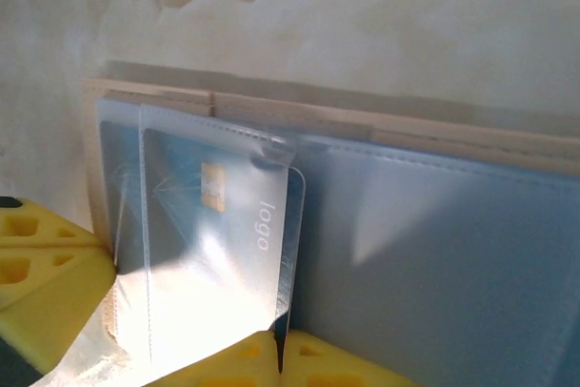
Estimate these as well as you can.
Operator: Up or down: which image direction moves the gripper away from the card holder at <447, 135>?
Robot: down
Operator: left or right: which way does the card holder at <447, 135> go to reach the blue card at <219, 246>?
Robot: left
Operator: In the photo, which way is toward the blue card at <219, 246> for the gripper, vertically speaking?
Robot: up
